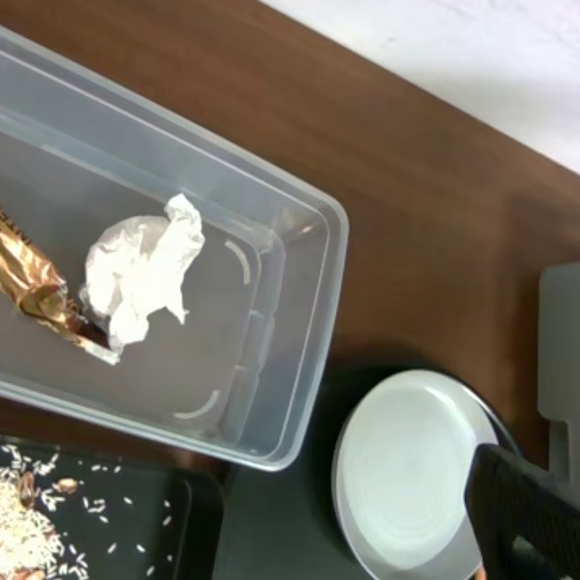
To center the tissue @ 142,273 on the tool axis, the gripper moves 5.0cm left and 7.7cm down.
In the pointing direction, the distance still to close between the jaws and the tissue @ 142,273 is 25.6cm.
